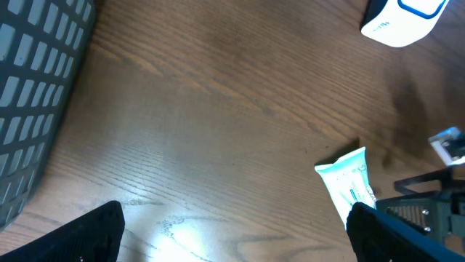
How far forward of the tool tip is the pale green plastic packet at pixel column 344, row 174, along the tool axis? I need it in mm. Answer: Roughly 250 mm
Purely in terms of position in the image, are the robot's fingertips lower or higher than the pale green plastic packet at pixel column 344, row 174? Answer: Lower
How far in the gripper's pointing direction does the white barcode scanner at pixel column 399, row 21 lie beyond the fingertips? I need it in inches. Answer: Roughly 12.6 in
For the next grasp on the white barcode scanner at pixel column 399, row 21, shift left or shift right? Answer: Right
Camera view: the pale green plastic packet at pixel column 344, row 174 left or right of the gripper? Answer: Right
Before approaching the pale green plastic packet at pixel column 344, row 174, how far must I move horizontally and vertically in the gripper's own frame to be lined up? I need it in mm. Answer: 185 mm to the right, 164 mm down
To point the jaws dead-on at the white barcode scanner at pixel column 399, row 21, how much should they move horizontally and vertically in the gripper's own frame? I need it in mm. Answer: 251 mm to the right, 66 mm up
